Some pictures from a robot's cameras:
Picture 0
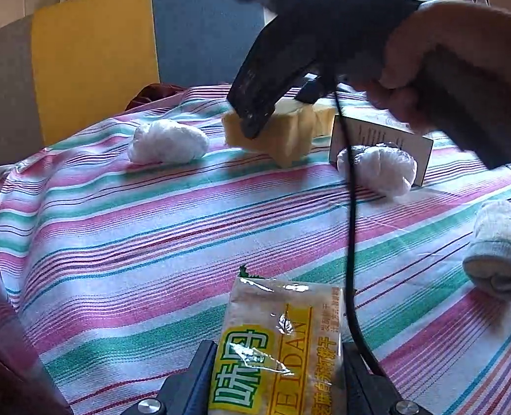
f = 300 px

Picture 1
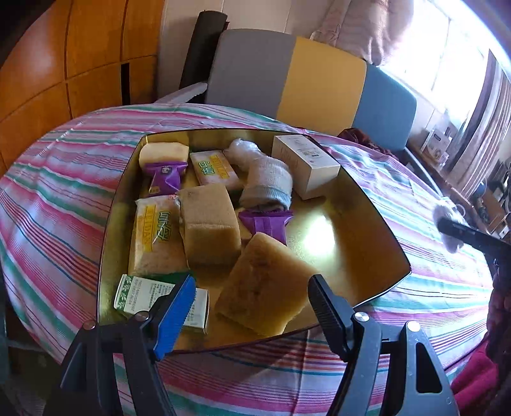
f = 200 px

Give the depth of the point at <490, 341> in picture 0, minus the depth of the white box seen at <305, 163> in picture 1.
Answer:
-11.2 centimetres
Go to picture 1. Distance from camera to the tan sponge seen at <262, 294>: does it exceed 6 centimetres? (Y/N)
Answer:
Y
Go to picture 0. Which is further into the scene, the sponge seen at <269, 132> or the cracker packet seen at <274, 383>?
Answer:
the sponge
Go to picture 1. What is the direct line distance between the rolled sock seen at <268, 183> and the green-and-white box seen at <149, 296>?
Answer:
15.5 centimetres
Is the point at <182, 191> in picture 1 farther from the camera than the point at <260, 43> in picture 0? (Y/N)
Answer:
Y
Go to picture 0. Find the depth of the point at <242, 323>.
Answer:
10.6 centimetres
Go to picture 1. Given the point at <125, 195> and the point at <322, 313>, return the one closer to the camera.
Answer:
the point at <322, 313>
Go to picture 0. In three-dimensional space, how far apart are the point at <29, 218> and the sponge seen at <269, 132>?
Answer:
23.3 centimetres
